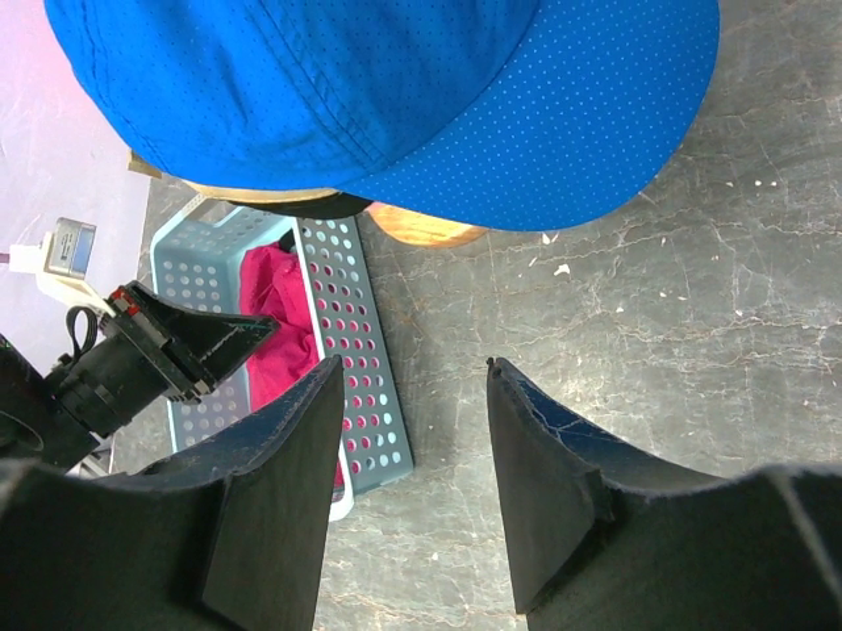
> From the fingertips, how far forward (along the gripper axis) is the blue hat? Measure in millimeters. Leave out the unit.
117
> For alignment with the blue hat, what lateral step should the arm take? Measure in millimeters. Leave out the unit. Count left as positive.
-41
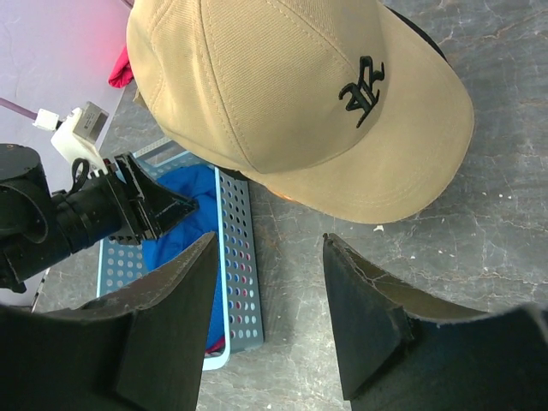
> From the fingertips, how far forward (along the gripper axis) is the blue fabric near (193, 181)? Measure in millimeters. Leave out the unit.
242
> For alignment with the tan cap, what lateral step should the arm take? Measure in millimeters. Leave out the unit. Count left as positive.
-29
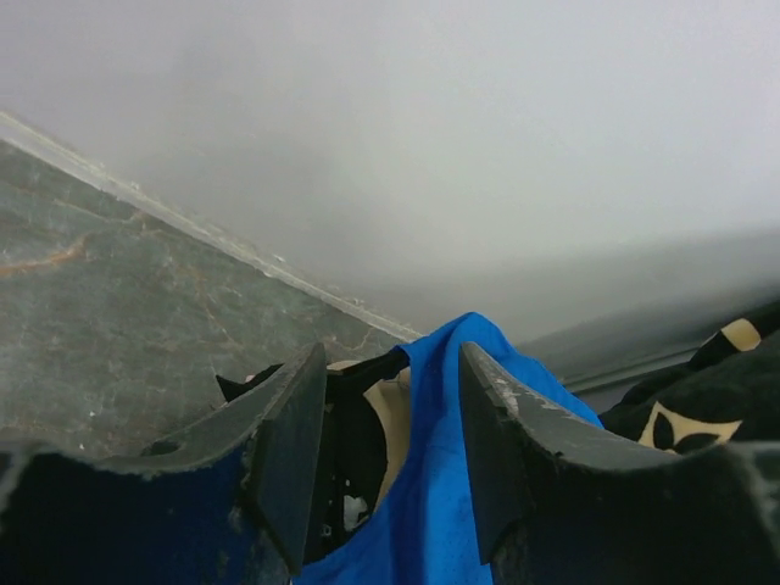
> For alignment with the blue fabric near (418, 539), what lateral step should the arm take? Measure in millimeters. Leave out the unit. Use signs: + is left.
-10
